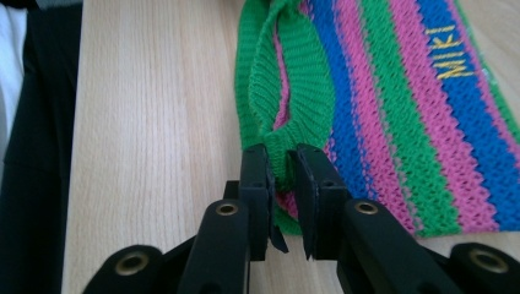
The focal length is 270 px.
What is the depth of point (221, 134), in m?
0.139
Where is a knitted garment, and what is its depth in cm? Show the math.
Location: (366, 82)
Edge pixels: (239, 118), (513, 118)
Size in pixels = 513 - 239 = 274 px
Actual size ≈ 13.7 cm
Distance from the camera = focal length × actual size / size in pixels = 270 × 13.7 / 274 = 13.5 cm
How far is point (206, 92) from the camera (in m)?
0.148
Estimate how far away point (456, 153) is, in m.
0.127
